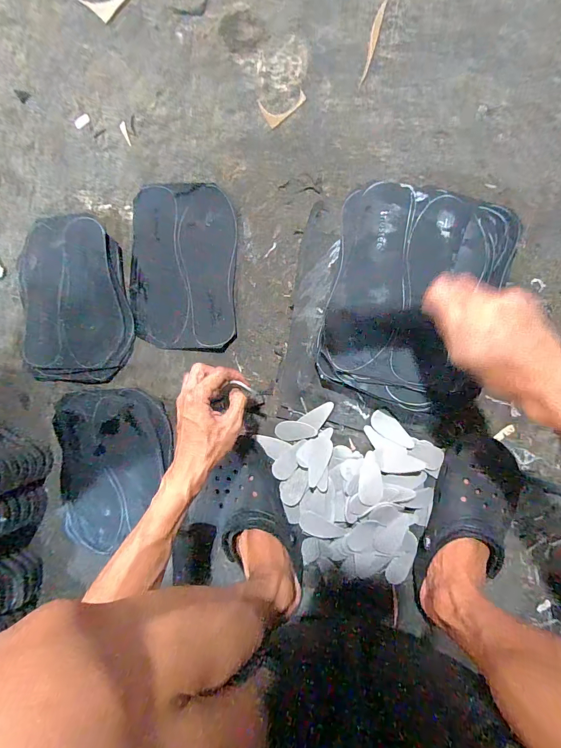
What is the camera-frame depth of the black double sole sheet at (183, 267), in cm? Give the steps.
Edges: (184, 183), (182, 350)
Real size across the line of sight: about 27.7 cm
Size in the image = sqrt((184 - 182)^2 + (350 - 183)^2) = 167 px
Focal length: about 350 px
Distance = focal length * real size / size in the image = 350 * 27.7 / 167 = 58.1 cm
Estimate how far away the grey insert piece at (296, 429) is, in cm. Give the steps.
Edges: (274, 432), (317, 432)
Real size across the line of sight: about 6.7 cm
Size in the image = 317 - 274 = 43 px
Distance = focal length * real size / size in the image = 350 * 6.7 / 43 = 54.5 cm
